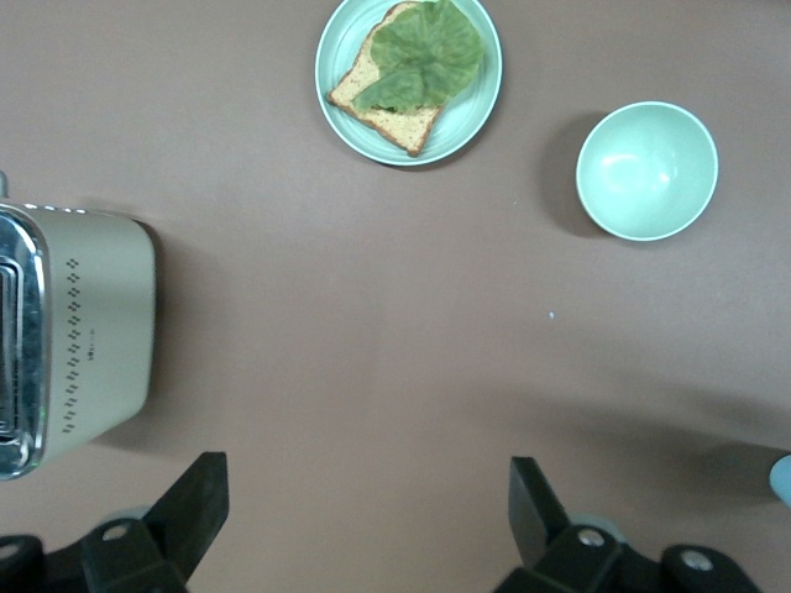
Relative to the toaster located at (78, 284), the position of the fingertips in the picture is lower.
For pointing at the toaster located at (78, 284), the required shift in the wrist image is up.
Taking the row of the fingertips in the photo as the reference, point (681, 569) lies below it.
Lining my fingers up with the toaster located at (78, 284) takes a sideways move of 287 millimetres to the left.
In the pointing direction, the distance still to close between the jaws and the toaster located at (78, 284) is 280 millimetres.
